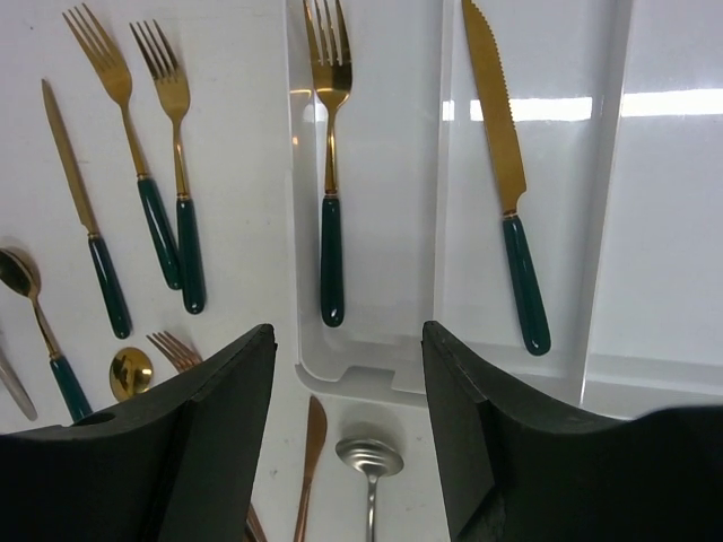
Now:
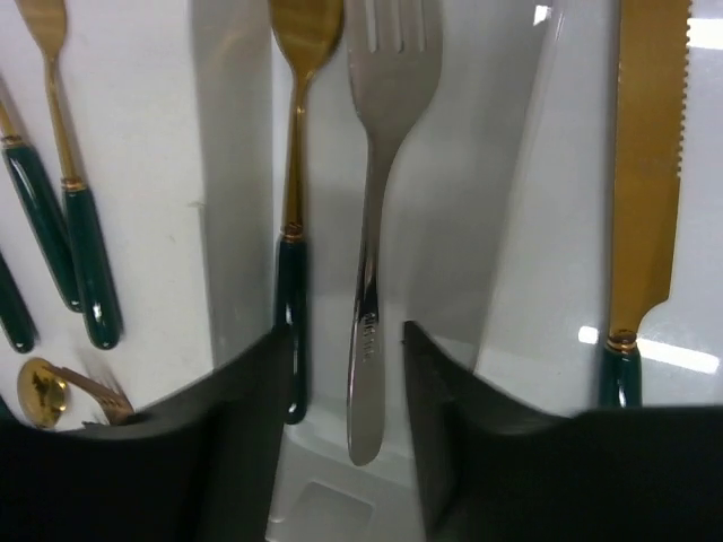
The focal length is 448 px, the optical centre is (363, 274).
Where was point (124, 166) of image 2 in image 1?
[219, 181]
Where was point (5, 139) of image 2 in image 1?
[138, 175]
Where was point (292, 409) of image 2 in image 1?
[333, 314]
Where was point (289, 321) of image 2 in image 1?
[332, 249]
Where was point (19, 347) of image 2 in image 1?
[121, 335]
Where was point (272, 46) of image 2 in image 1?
[314, 100]
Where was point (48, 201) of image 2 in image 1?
[162, 215]
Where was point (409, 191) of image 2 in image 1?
[392, 160]
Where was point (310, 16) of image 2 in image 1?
[335, 81]
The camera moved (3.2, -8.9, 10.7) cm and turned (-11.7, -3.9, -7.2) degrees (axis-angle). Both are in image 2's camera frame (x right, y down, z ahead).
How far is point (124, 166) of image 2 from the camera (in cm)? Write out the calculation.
Same point in image 1: (219, 181)
Lens distortion: small
Without the rotation = (219, 181) rotated by (11.7, 3.9, 7.2) degrees = (262, 66)
Shift in x = 262 - 124 = 138 px
Pixels from centre = 262 - 363 = -101 px
Depth = (focal length * move right - pixels from centre * move ahead) / shift = (448 * 3.2 - (-101) * 10.7) / 138 = (1433.6 - (-1080.7)) / 138 = 2514.3 / 138 = 18.2 cm
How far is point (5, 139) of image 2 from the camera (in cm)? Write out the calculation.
Same point in image 1: (138, 175)
Lens distortion: small
Without the rotation = (138, 175) rotated by (11.7, 3.9, 7.2) degrees = (180, 50)
Shift in x = 180 - 5 = 175 px
Pixels from centre = 180 - 363 = -183 px
Depth = (focal length * move right - pixels from centre * move ahead) / shift = (448 * 3.2 - (-183) * 10.7) / 175 = (1433.6 - (-1958.1)) / 175 = 3391.7 / 175 = 19.4 cm
